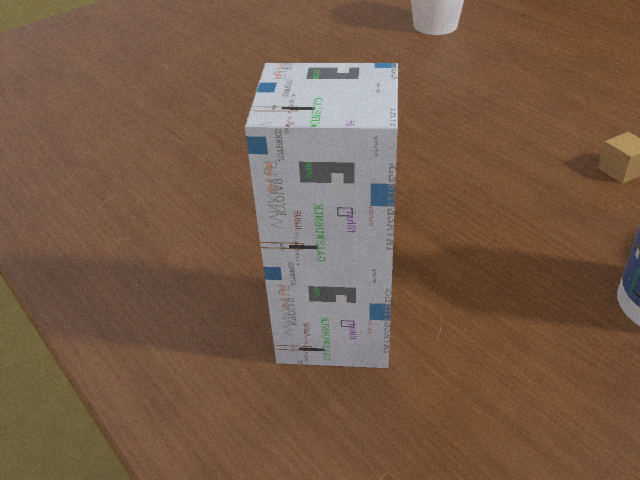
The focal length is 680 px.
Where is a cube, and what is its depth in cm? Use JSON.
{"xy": [621, 157], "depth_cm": 59.5}
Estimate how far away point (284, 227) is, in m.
0.386
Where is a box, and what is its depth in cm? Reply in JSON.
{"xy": [326, 207], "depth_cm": 37.4}
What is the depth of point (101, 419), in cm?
44.1
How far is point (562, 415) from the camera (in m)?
0.429
